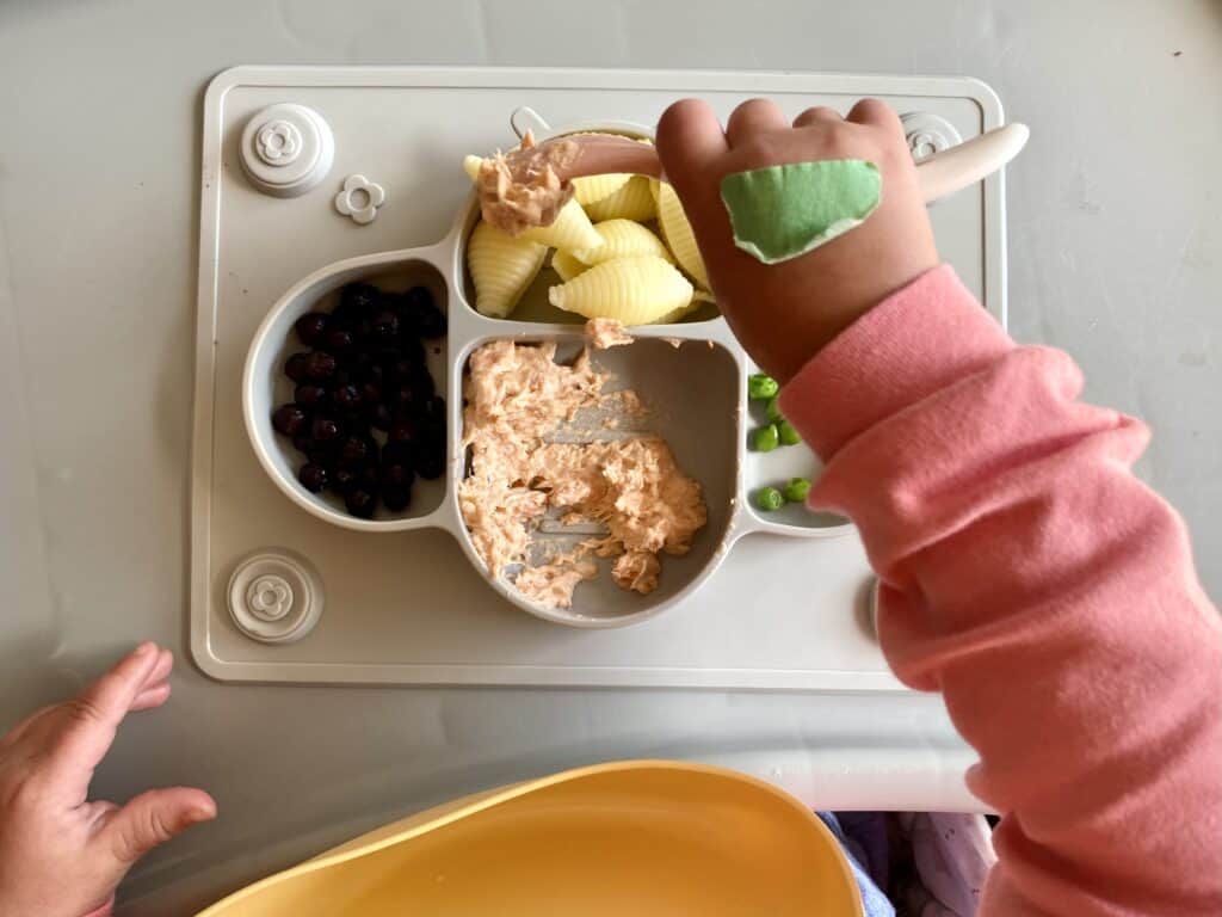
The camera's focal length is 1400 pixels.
The pasta shell at <624, 290> and the spot at pixel <174, 231> sit about 16 cm from each other.
In this image, the depth of the pile of blueberry at <366, 399> is roughly 44 cm.
Along the camera's viewing axis, the pasta shell at <624, 290> is 41 cm out.
